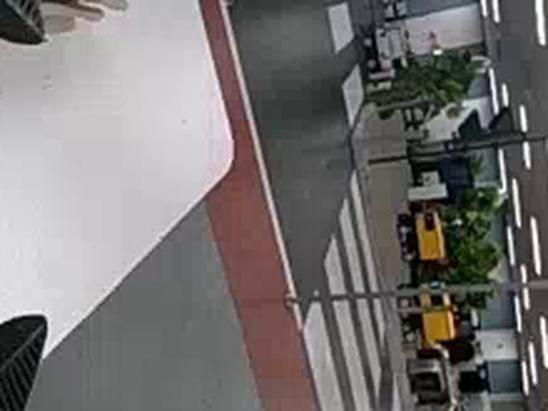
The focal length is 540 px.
3D distance between the spot at pixel [205, 322] and the spot at pixel [344, 347] = 2.5 metres.
farther object (the spot at pixel [447, 203] | the spot at pixel [462, 255]) = The spot at pixel [447, 203].
the spot at pixel [344, 347] camera range = 4.9 metres.
the spot at pixel [165, 11] depth value = 0.5 metres.
depth of the spot at pixel [205, 322] = 2.6 metres.
shallower of the spot at pixel [322, 237] and the spot at pixel [499, 347] = The spot at pixel [322, 237].
